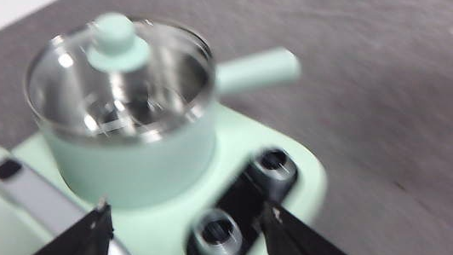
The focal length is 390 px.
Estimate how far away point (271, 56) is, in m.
0.369
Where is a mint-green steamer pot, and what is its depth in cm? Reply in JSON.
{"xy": [118, 137], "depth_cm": 26.8}
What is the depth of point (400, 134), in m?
0.450
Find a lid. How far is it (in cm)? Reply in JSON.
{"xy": [107, 63], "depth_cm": 30.0}
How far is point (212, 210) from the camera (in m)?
0.314
